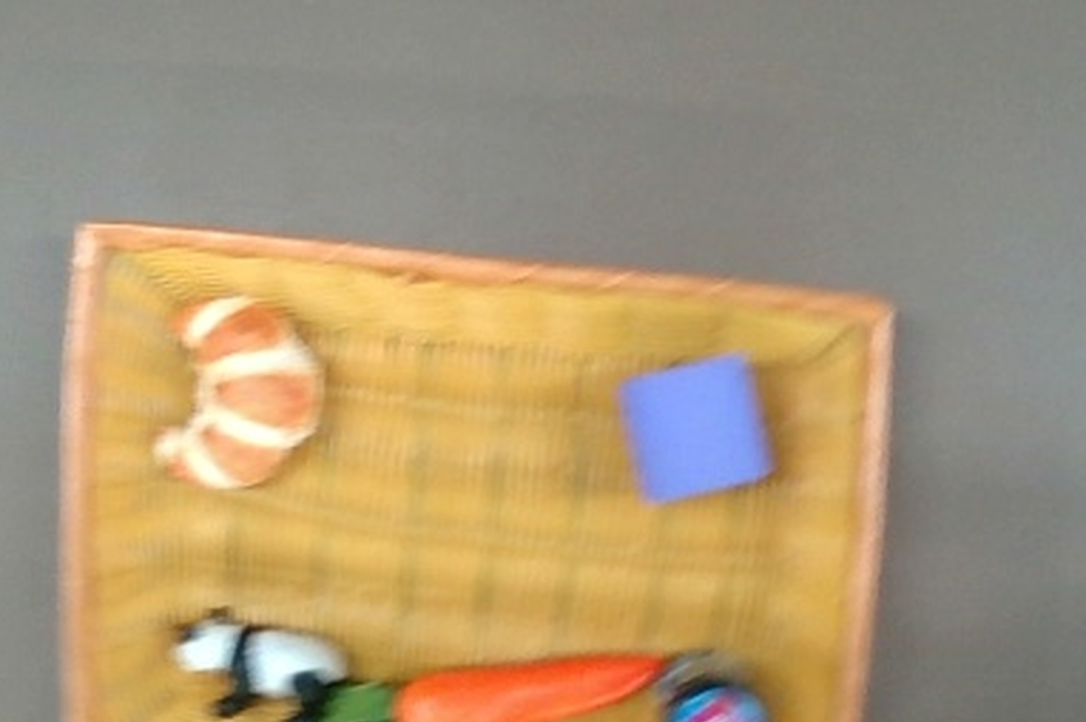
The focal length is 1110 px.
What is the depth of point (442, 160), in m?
0.58
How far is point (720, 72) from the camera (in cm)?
57.2
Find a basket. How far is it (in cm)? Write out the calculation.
Position in the image: (461, 518)
Endpoints: (64, 510), (873, 586)
Size in pixels = sqrt((873 - 64)^2 + (586 - 510)^2) = 813 px
Actual size: about 40.1 cm
Depth = focal length * actual size / size in pixels = 1110 * 40.1 / 813 = 54.7 cm
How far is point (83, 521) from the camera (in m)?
0.56
